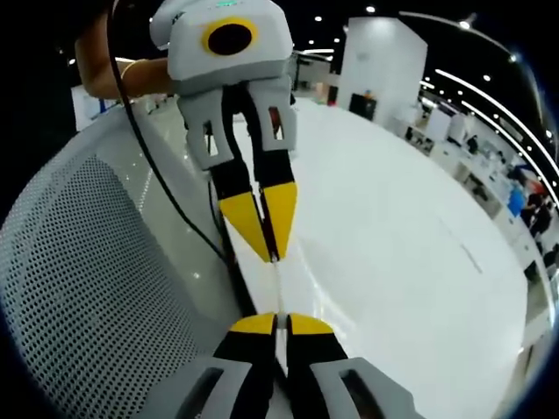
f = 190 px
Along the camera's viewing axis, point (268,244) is 4.7in out.
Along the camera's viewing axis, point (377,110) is 76.1in out.
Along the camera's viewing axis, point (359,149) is 27.3in out.
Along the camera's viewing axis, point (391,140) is 37.0in out.
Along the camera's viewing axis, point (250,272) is 10.5in out.
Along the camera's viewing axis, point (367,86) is 72.8in out.
